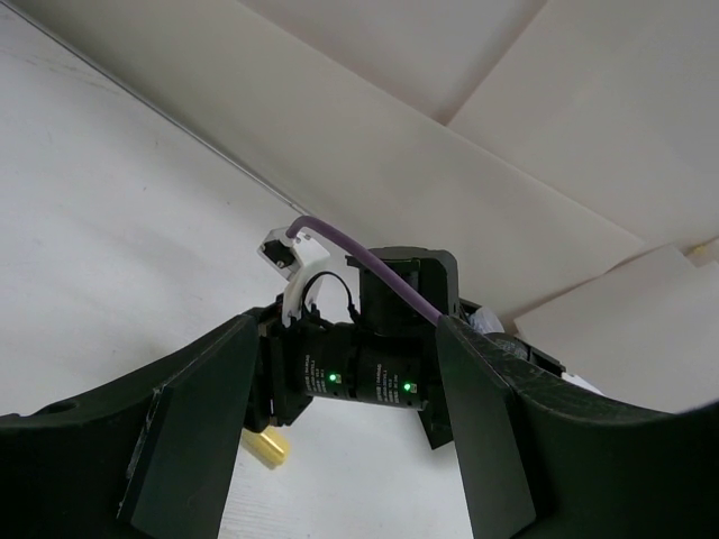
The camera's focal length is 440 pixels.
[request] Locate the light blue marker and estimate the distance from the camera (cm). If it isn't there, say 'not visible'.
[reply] not visible
[request] Estimate the real-world distance between the surface at (582, 423) and the surface at (38, 80). I need it in cm.
[reply] 61.3 cm
[request] At which pixel can you see the yellow stick, and how far away, in cm? If it isn't there, say 'not visible'.
[reply] (267, 450), 41.0 cm
[request] From the camera, how far is the surface at (8, 334), in cm?
[reply] 31.6 cm
